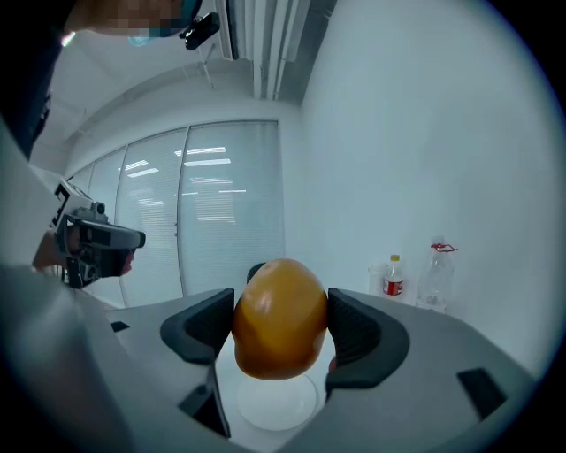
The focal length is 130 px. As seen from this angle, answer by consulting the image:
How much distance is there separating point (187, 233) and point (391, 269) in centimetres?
163.0

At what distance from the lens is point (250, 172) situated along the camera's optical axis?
53.22 inches

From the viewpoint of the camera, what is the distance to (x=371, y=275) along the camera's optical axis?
455mm

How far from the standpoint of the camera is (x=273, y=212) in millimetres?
1364

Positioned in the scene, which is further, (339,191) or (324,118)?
(324,118)

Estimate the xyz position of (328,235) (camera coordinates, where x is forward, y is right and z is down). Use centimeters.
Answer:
(94.7, 33.7, 7.8)

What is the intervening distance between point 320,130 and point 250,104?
114.5cm

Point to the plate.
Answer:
(276,401)

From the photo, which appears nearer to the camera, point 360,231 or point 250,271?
point 360,231

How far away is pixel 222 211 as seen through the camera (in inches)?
51.25

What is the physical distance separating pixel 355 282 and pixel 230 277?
1.158 m

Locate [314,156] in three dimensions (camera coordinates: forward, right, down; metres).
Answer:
(1.149, 0.298, -0.643)

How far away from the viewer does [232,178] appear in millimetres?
1326

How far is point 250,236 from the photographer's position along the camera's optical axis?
1.327 metres

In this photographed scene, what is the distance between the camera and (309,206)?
134.8 centimetres

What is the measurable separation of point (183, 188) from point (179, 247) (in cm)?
65.1

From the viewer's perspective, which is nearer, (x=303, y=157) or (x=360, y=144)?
(x=360, y=144)

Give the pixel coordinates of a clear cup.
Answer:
[376,280]

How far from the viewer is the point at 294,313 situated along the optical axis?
6.6 cm
